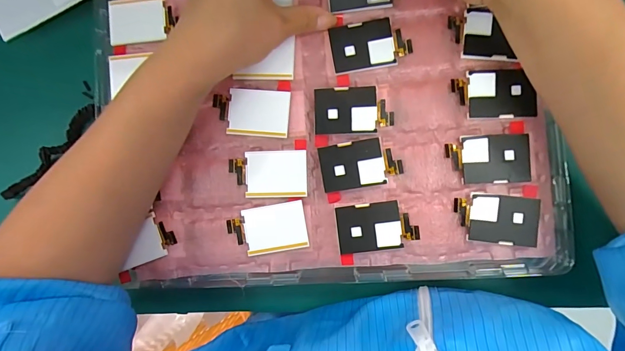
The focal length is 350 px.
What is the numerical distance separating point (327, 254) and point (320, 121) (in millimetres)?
100

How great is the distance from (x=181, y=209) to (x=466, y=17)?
254 mm

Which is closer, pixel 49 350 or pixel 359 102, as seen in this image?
pixel 49 350

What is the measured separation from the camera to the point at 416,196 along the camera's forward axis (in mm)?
253

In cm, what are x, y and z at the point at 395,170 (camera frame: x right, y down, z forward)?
(6.1, -0.3, 25.4)

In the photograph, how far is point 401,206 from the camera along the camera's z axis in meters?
0.255

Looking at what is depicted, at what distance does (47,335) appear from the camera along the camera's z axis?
0.565 ft

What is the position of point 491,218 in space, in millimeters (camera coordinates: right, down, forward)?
(127, 31, 248)

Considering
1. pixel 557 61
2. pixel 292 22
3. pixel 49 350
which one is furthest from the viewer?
pixel 292 22

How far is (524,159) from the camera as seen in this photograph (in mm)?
246

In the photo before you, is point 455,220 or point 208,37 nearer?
point 208,37

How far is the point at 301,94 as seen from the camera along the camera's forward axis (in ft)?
0.872

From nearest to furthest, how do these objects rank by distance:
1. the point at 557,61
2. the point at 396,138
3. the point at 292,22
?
the point at 557,61, the point at 292,22, the point at 396,138

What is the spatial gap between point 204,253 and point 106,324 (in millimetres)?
77

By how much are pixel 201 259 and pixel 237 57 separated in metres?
0.152

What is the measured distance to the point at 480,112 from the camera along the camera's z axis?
0.823 ft

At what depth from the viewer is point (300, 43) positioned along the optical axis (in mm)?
266

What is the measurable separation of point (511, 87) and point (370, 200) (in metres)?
0.129

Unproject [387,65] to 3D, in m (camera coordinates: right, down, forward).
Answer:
(0.055, -0.081, 0.256)

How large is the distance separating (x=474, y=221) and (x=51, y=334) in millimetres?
262

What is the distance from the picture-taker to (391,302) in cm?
24.6

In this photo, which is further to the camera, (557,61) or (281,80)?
(281,80)

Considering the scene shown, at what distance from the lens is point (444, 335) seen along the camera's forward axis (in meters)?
0.193
